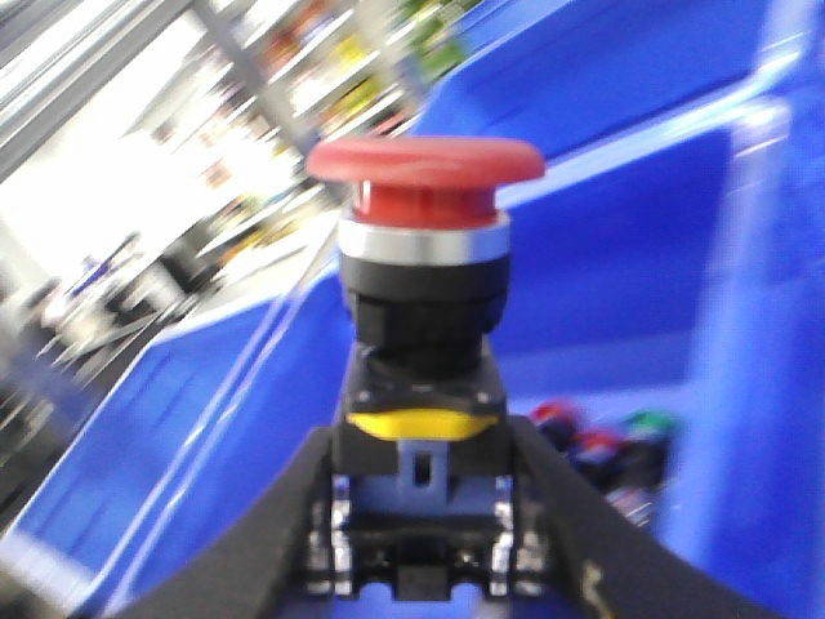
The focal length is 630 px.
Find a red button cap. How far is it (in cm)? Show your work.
Position in the image: (436, 183)
Opposite edges: (426, 138), (426, 227)
Apparent size = 227 - 138 = 89 px
Real size ≈ 1.3 cm
Distance from the camera = focal length · real size / apparent size = 630 · 1.3 / 89 = 9.2 cm
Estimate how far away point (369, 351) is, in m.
0.101
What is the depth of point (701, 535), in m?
0.202
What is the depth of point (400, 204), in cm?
9.2
